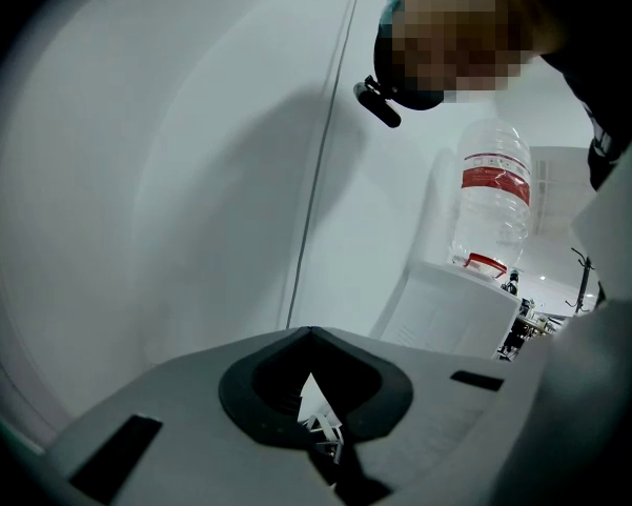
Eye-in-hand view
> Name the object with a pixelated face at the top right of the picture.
A person
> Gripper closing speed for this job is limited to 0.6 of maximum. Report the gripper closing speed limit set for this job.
0.6 of maximum
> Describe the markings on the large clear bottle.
It has a red and white band around its side.
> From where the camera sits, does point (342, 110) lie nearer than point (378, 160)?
Yes
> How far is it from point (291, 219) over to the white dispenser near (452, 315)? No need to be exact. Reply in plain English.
Just about 410 millimeters.
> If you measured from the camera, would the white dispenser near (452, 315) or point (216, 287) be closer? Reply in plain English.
That would be point (216, 287).
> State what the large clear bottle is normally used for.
Holding drinking water
